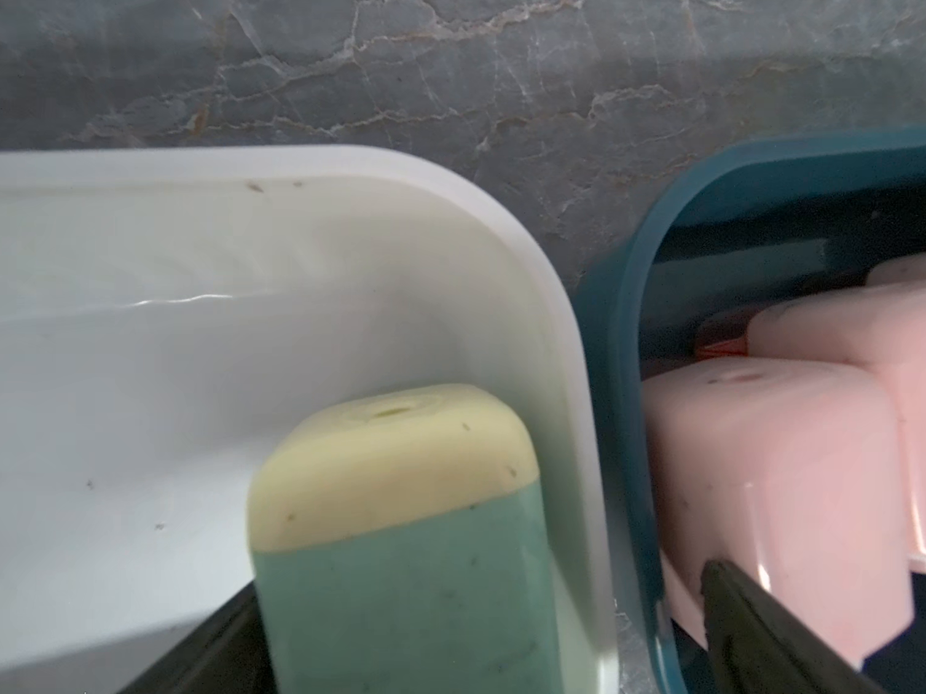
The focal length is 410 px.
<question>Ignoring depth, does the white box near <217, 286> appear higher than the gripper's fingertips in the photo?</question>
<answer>yes</answer>
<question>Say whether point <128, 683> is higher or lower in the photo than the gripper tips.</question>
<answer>lower</answer>
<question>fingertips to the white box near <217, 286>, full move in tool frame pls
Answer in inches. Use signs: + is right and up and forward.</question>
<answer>(-3.4, 1.9, 2.5)</answer>
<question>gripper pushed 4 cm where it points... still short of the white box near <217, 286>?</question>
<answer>yes</answer>
